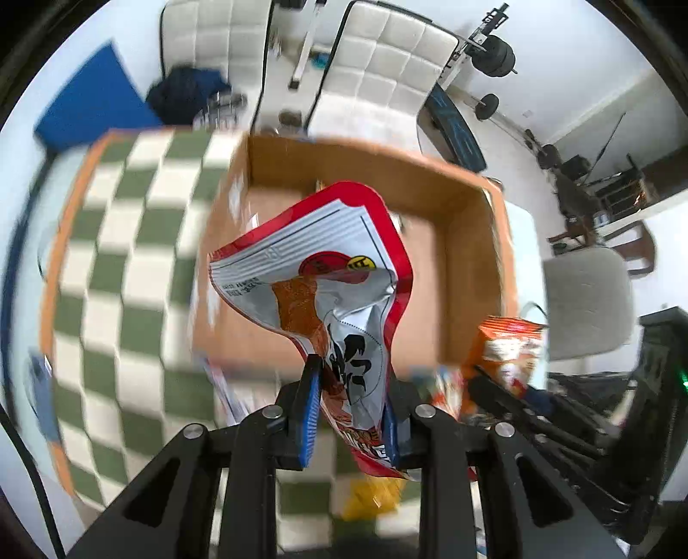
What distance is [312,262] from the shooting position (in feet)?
0.28

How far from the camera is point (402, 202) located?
350mm

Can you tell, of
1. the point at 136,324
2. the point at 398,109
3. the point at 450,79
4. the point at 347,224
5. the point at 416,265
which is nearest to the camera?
the point at 347,224

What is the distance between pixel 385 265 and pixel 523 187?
2.32m

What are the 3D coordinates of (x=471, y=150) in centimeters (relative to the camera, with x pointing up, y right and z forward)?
(88.7, 79.3, 135.0)

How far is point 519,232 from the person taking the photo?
1.557 feet

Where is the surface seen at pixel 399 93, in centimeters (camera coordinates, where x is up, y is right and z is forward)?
(73.5, 19.8, 75.9)

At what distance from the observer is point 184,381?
0.27 m

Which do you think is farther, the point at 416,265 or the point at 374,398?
the point at 416,265

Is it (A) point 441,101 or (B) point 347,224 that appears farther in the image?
(A) point 441,101

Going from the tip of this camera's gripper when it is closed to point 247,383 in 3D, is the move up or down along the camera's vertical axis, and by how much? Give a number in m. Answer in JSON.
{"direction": "down", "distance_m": 0.075}

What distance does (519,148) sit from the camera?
5.947ft

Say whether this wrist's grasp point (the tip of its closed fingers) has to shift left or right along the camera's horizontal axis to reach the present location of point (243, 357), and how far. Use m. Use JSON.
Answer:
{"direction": "left", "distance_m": 0.120}

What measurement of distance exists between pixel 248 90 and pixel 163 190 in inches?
27.53

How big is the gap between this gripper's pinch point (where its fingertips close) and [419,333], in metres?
0.24

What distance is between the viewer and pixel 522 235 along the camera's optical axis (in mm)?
477

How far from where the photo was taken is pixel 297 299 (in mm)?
98

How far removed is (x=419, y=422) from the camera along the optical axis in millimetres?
69

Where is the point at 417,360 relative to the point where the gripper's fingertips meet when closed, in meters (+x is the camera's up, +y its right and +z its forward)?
(-0.058, 0.098, 0.210)

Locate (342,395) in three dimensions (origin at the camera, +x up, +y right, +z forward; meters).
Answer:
(-0.042, -0.001, 0.103)

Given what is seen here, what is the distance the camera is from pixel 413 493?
1.040ft

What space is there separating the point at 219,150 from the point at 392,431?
0.42 meters

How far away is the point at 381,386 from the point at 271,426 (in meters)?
0.04

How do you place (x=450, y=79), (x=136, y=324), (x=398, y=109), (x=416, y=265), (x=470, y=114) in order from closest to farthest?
(x=136, y=324), (x=416, y=265), (x=398, y=109), (x=450, y=79), (x=470, y=114)

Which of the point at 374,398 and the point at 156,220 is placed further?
the point at 156,220

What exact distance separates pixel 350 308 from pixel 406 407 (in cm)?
3.9
